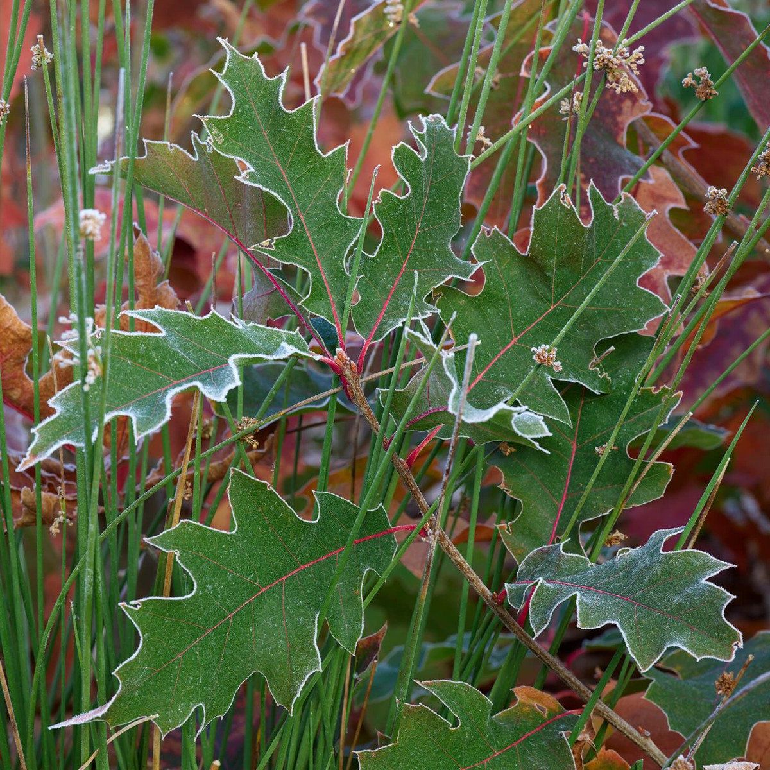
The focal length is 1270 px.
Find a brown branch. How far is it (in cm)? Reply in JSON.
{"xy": [484, 591], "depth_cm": 44.2}
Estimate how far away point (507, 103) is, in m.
0.582
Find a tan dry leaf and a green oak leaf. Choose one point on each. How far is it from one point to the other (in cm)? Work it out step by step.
Tan dry leaf: pixel (144, 286), depth ≈ 50.5 cm
Green oak leaf: pixel (246, 607), depth ≈ 41.8 cm
Offset across the image ≈ 12.3 cm
Depth offset = 50.5 − 41.8 = 8.7 cm
Total distance = √(offset across the image² + depth offset²) = √(12.3² + 8.7²) = 15.1 cm
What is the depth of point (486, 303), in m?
0.452
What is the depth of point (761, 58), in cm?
55.1
